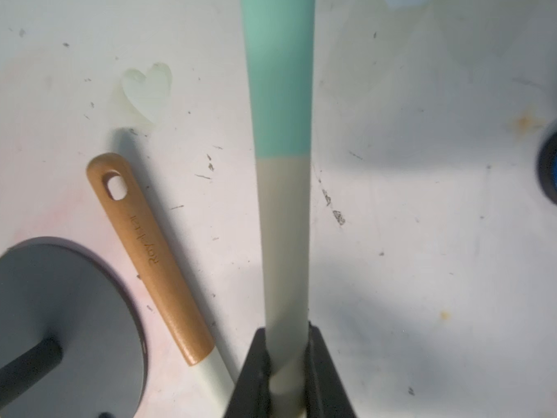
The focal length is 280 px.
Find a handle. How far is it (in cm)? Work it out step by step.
Pixel: (130, 215)
Opposite edges: (100, 155), (202, 359)
Apparent size = √((202 − 100)² + (359 − 155)²) = 228 px
Real size ≈ 12.7 cm
Distance from the camera = focal length × real size ÷ apparent size = 280 × 12.7 ÷ 228 = 15.6 cm
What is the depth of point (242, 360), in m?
0.175
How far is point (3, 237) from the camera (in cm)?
20.0
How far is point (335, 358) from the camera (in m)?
0.165
